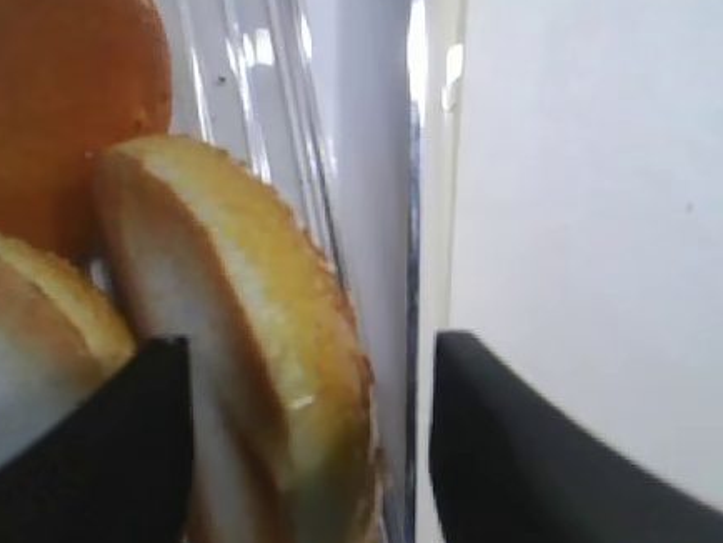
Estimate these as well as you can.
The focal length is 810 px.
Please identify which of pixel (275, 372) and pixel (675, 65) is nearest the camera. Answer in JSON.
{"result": "pixel (275, 372)"}

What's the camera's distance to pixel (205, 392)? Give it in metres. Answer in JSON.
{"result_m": 0.132}

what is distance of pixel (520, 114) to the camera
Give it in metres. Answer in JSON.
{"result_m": 0.200}

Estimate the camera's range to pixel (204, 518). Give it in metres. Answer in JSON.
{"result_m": 0.148}

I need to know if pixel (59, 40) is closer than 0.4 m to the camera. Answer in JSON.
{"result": true}

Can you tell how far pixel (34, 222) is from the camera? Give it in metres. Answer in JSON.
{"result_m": 0.170}

